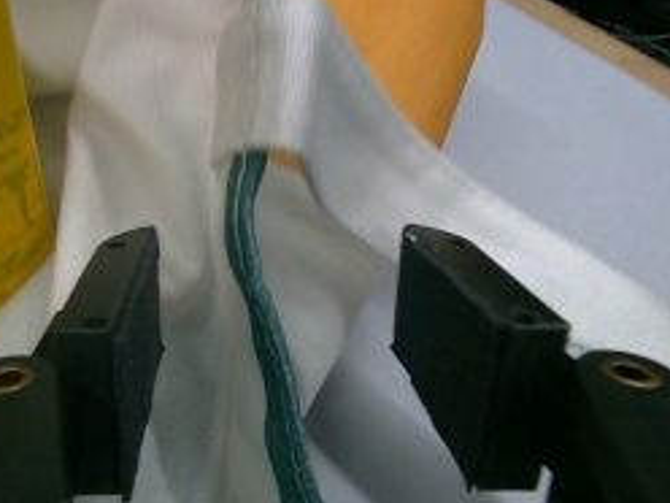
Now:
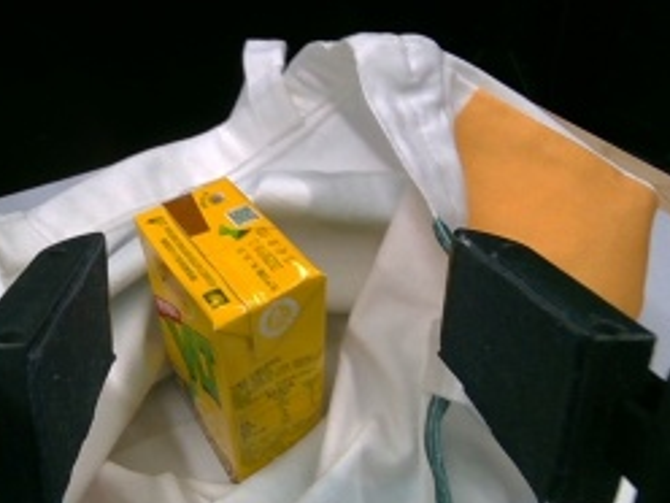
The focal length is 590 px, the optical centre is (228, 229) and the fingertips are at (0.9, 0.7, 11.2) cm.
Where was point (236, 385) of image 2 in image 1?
out of view
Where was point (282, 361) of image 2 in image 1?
out of view
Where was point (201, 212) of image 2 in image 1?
out of view
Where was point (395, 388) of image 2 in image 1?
[167, 172]
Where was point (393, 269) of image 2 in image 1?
out of view
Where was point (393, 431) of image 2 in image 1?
[168, 245]
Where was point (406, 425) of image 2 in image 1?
[190, 232]
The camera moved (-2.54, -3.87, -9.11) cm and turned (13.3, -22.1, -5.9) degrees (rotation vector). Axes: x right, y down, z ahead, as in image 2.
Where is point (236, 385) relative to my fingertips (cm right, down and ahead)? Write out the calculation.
Match in image 1: out of view, so can't triangulate
Depth ~ 19.0 cm
Right of the camera = (x - centre x) * depth / focal length = (236 - 228) * 19.0 / 590 = 0.3 cm
Down from the camera = (y - centre y) * depth / focal length = (385 - 229) * 19.0 / 590 = 5.0 cm
From the fingertips = (right, down, depth) - fingertips = (0.3, 5.0, 19.0) - (0.9, 0.7, 11.2) = (-0.6, 4.3, 7.8) cm
Is that point where the fingertips would close? no
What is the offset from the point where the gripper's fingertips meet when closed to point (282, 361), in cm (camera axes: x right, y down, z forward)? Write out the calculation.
Match in image 1: out of view, so can't triangulate
Depth ~ 19.8 cm
Right of the camera = (x - centre x) * depth / focal length = (282 - 228) * 19.8 / 590 = 1.8 cm
Down from the camera = (y - centre y) * depth / focal length = (361 - 229) * 19.8 / 590 = 4.4 cm
From the fingertips = (right, down, depth) - fingertips = (1.8, 4.4, 19.8) - (0.9, 0.7, 11.2) = (0.9, 3.7, 8.6) cm
Is that point where the fingertips would close? no
